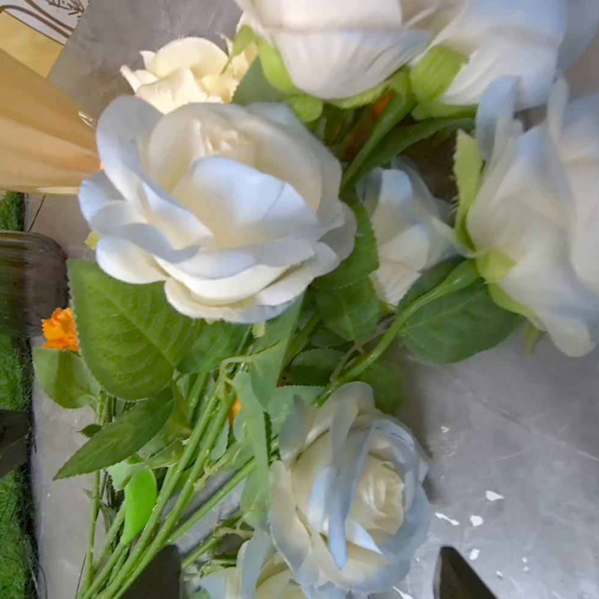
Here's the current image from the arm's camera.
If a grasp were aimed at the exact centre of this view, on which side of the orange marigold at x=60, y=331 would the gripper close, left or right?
Right
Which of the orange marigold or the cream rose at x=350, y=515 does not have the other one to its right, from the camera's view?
The cream rose
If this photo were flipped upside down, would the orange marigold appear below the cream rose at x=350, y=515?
Yes
